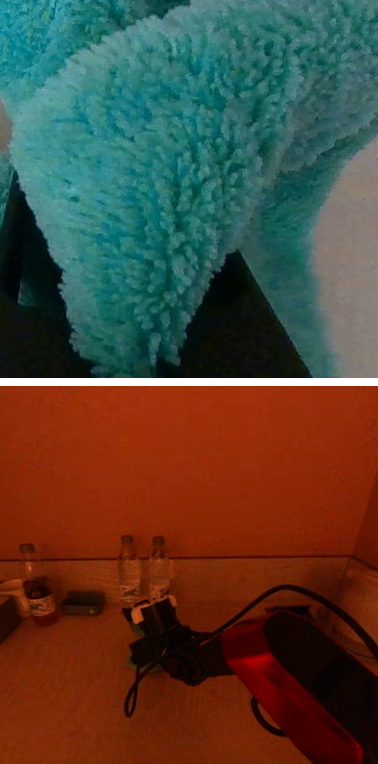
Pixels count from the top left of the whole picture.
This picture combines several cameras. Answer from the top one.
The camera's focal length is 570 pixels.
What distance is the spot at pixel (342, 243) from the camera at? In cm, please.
It's roughly 19.9 centimetres from the lens.
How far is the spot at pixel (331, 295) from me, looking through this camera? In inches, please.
7.5 inches.
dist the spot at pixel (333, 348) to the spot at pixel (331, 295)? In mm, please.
Approximately 16 millimetres.
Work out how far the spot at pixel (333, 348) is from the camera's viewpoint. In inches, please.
7.3 inches.
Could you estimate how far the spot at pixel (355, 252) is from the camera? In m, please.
About 0.200 metres from the camera.
